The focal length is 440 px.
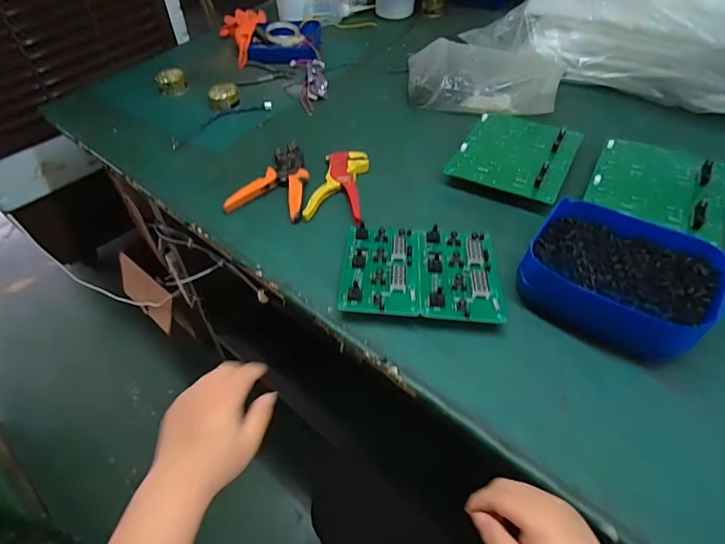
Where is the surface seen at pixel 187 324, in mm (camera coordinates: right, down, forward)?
(-521, 156, 1256)

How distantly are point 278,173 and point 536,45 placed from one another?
0.598m

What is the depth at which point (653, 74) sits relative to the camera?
87.0 cm

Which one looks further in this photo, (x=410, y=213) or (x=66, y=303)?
(x=66, y=303)

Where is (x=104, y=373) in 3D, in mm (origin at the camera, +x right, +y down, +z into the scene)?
(-816, 320, 1315)

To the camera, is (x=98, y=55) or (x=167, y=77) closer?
(x=167, y=77)

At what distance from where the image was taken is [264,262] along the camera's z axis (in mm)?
635

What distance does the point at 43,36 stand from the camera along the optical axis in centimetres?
103.9

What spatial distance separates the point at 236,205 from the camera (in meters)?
0.702

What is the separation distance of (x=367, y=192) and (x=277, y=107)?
1.096 feet

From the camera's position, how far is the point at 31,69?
3.404 feet

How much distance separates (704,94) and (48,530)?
4.951 ft

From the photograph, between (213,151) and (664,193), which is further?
(213,151)

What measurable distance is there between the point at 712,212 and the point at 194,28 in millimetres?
1467

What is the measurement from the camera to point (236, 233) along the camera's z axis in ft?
2.192

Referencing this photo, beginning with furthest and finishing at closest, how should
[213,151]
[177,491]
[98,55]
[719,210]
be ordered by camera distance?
1. [98,55]
2. [213,151]
3. [719,210]
4. [177,491]

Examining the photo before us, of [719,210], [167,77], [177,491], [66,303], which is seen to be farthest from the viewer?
[66,303]

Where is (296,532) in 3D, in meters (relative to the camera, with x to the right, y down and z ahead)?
(-0.154, 0.598, 1.002)

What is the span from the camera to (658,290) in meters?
0.553

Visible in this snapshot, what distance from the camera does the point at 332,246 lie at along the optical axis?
651 mm

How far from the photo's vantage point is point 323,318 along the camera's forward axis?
572 mm

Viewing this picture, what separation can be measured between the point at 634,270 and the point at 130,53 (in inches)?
52.71

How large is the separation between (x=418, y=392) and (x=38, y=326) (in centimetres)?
133.7
